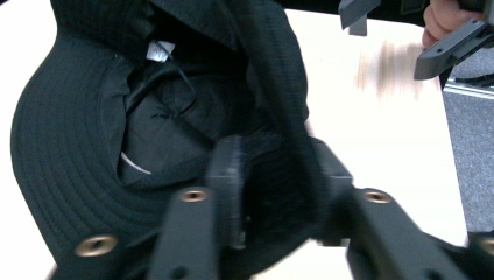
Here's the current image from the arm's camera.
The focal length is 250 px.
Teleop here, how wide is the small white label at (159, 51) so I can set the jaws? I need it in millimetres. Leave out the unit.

23

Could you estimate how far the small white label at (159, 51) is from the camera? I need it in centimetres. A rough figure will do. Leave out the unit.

26

